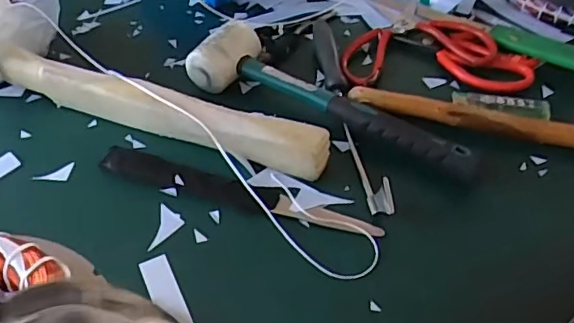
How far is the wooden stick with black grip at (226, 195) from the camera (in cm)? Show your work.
Edges: (104, 158), (385, 234)
Actual size ≈ 23.8 cm
Size in the image = √((385 - 104)² + (234 - 158)²) = 291 px
Focal length ≈ 540 px
Distance = focal length · actual size / size in the image = 540 · 23.8 / 291 = 44.2 cm
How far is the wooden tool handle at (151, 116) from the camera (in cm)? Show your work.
Edges: (2, 70), (328, 157)
Actual size ≈ 30.6 cm
Size in the image = √((328 - 2)² + (157 - 70)²) = 337 px
Distance = focal length · actual size / size in the image = 540 · 30.6 / 337 = 49.0 cm
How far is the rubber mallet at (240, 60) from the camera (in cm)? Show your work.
Edges: (186, 56), (480, 162)
Actual size ≈ 28.5 cm
Size in the image = √((480 - 186)² + (162 - 56)²) = 313 px
Distance = focal length · actual size / size in the image = 540 · 28.5 / 313 = 49.2 cm
